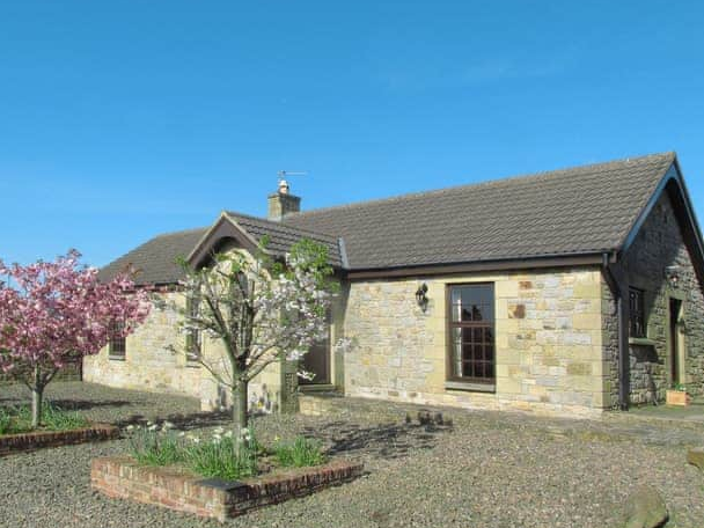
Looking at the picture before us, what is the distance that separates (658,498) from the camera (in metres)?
6.17

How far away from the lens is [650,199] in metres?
12.3

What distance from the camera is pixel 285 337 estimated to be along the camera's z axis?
26.1 feet

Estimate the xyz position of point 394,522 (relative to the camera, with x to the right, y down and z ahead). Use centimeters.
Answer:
(39, 240, 609)

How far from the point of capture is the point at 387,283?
14.4m

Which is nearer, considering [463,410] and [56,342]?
[56,342]

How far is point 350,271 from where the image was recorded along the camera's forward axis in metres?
14.9

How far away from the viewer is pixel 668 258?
14879 millimetres

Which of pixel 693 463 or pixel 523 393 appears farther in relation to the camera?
pixel 523 393

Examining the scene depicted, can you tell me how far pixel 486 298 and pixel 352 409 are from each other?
342 centimetres

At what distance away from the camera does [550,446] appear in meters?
9.48

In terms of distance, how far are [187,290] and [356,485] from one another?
3.20m

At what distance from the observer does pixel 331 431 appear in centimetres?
1096

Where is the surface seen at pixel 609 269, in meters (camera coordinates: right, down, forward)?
(4.54, 0.09, 11.60)

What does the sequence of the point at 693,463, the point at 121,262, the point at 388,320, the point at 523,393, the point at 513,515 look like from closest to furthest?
the point at 513,515 → the point at 693,463 → the point at 523,393 → the point at 388,320 → the point at 121,262

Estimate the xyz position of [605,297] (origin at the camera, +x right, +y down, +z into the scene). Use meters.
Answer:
(4.39, 0.57, 11.42)

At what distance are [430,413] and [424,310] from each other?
259 cm

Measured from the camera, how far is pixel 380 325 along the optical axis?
1439 centimetres

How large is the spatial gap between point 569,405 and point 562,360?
784 mm

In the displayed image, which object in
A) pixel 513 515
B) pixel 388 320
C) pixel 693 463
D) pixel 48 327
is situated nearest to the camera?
pixel 513 515

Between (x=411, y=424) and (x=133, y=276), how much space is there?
220 inches

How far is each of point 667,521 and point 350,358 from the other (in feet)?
30.7
